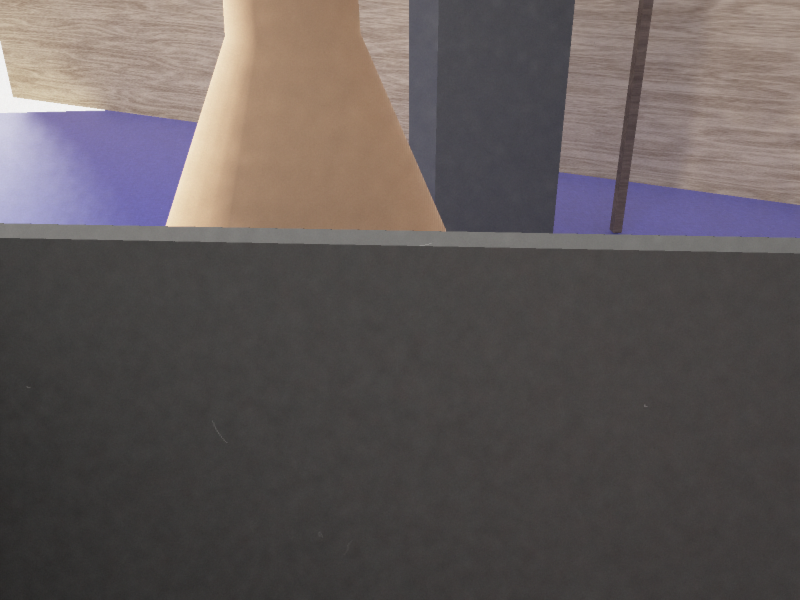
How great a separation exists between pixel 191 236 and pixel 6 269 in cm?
2.7

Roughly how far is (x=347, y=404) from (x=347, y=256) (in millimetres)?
24

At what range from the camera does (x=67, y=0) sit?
4.228 m

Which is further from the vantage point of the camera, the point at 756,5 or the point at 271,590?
the point at 756,5

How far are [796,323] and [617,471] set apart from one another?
3.4cm

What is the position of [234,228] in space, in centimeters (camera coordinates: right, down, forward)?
(-2.4, -1.0, 10.5)

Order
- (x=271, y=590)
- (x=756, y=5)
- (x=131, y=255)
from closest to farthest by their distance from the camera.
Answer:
(x=131, y=255) → (x=271, y=590) → (x=756, y=5)

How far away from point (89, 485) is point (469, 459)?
0.062 m

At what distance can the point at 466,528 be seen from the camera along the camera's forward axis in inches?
4.73

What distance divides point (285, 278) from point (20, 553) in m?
0.074

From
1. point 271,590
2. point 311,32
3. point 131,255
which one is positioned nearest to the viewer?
point 131,255

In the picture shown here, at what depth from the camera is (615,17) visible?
9.384 ft

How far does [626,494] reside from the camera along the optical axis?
0.378 feet

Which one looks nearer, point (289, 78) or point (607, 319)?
point (607, 319)

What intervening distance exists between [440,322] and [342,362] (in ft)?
0.052

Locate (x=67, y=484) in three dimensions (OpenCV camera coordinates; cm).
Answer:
(-5.5, 3.0, 12.1)

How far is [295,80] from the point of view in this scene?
162 millimetres

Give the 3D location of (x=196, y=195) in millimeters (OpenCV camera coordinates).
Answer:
(-47, -24, 172)

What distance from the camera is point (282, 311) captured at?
105mm

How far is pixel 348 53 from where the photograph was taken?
0.550ft

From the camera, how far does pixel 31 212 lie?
9.003 feet

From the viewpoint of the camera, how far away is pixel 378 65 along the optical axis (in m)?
3.433
